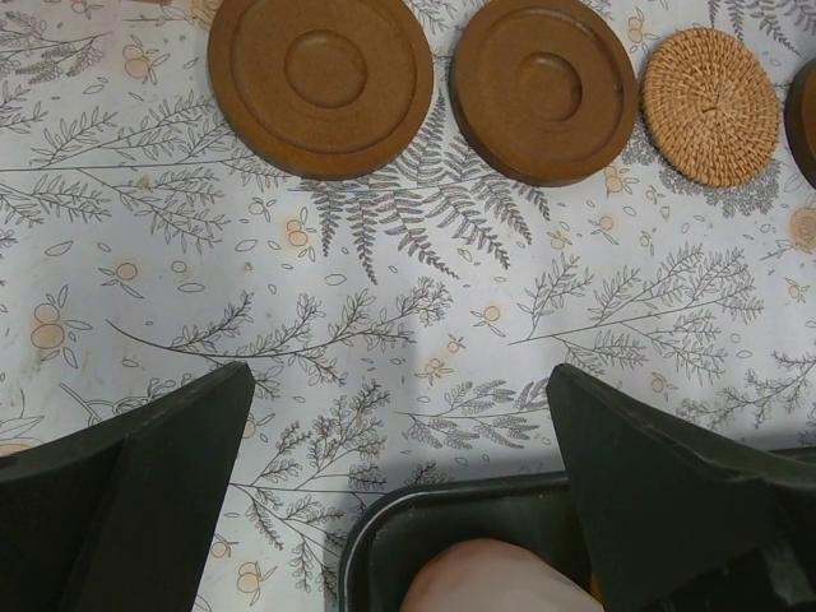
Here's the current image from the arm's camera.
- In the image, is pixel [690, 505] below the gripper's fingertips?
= yes
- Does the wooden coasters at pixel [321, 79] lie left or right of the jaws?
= left
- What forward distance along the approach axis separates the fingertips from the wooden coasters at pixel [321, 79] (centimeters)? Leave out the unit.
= 16.4
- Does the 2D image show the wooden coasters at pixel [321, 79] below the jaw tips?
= no
